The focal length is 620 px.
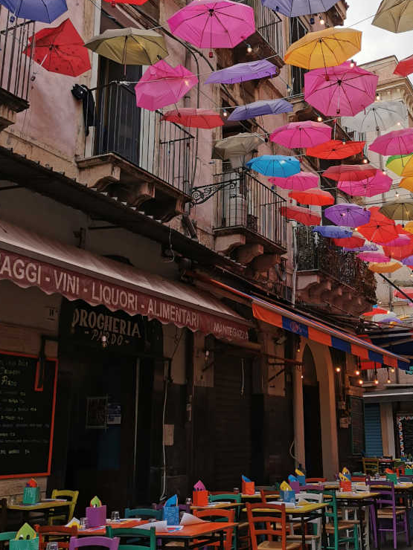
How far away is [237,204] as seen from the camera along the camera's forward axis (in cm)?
1318

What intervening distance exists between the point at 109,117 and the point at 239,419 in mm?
6598

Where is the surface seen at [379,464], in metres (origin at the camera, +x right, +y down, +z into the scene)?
(5.39, 5.89, 19.39)

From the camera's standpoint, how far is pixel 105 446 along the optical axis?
395 inches

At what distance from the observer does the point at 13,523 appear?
278 inches

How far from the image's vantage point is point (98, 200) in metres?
7.88

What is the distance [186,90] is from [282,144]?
2.07 meters

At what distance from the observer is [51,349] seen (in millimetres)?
8307

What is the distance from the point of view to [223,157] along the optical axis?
488 inches

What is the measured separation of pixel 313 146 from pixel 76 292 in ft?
17.4

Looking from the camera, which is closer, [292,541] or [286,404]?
[292,541]

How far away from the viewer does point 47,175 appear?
277 inches

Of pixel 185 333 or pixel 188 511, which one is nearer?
pixel 188 511

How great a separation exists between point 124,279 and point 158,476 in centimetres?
400

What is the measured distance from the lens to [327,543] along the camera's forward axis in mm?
8972

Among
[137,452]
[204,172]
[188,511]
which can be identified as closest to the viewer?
[188,511]

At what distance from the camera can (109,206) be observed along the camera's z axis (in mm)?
8080

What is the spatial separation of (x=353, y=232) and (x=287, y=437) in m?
4.89

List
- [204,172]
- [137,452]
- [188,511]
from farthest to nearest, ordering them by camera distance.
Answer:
[204,172], [137,452], [188,511]

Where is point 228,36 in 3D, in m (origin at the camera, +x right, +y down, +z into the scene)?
(0.28, -3.09, 7.96)

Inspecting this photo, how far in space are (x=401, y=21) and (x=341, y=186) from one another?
5167mm

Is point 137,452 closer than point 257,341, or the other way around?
point 137,452

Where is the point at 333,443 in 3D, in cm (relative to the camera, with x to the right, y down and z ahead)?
(343, 454, 1693)
